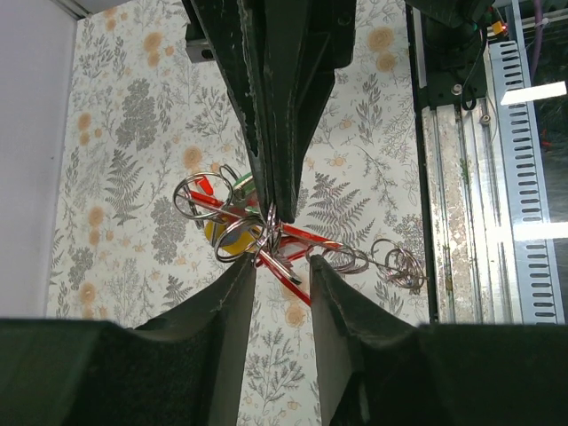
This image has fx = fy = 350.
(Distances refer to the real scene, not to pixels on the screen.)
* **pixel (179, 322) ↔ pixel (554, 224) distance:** 46.5 cm
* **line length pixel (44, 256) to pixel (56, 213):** 9.1 cm
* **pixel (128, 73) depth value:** 69.6 cm
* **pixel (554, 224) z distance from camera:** 39.7 cm
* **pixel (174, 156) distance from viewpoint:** 61.6 cm
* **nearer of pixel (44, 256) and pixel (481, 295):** Pixel (481, 295)
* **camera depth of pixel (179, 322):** 7.5 cm
